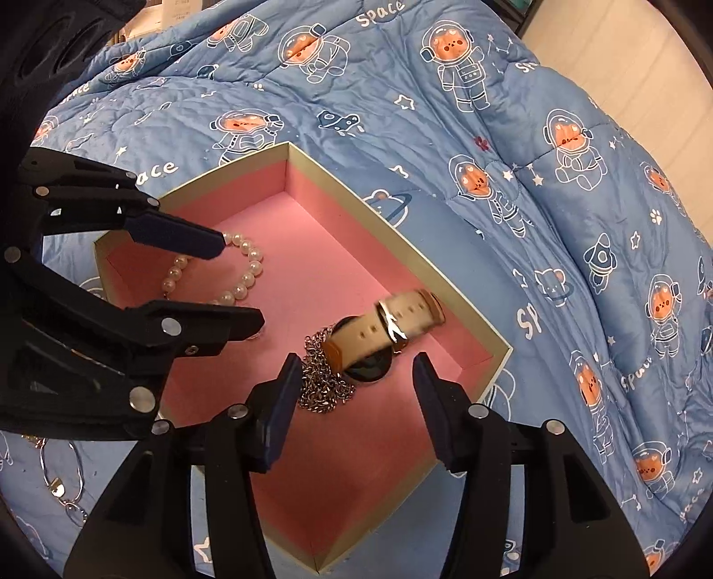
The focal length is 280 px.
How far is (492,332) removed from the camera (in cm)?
13.4

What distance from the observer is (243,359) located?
0.143 metres

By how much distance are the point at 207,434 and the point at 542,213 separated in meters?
0.369

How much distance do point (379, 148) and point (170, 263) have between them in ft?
0.765

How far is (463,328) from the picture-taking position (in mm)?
150

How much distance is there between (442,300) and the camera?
150 millimetres

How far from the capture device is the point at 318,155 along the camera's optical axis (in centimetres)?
23.6

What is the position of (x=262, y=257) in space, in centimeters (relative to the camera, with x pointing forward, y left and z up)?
(17.4, 6.2, 2.0)

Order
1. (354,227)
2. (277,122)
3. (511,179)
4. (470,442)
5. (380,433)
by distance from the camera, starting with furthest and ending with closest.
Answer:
(511,179), (277,122), (354,227), (380,433), (470,442)

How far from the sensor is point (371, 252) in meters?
0.174

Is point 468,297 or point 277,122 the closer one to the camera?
point 468,297

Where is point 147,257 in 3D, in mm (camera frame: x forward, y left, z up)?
(143, 139, 20)

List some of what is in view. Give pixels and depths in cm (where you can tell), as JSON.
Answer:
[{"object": "pearl bracelet", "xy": [255, 267]}, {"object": "thin silver necklace", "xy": [57, 483]}, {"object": "silver chain", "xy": [322, 385]}, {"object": "cream strap", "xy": [392, 322], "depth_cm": 11.0}]

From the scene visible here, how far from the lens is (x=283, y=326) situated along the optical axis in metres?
0.158

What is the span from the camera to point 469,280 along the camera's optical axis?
0.181m

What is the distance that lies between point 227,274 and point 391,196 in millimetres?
139

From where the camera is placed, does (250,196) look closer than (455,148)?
Yes

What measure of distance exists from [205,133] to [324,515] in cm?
33.2
